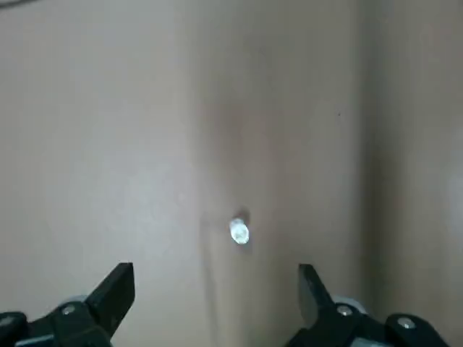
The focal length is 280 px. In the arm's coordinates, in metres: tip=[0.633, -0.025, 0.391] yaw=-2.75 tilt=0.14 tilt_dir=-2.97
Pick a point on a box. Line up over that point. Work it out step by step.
Box: pixel (239, 232)
Where the gripper would land: (204, 172)
Error right in the picture ≈ 0.060 m
Error up in the picture ≈ -0.105 m
Picture right, in the arm's axes = (cos(yaw), sin(yaw)) = (cos(-2.75), sin(-2.75)) = (-0.924, -0.382)
Picture up, in the arm's axes = (-sin(yaw), cos(yaw)) = (0.382, -0.924)
Move = error right · picture right + error up · picture up = 0.060 · (-0.924, -0.382) + (-0.105) · (0.382, -0.924) = (-0.096, 0.074) m
Goal = tip + move = (0.633, -0.025) + (-0.096, 0.074) = (0.537, 0.049) m
Length of the move = √((-0.096)² + 0.074²) = 0.121 m
Lined up before the move (within 0.02 m)? 0.121 ≥ 0.02, so no
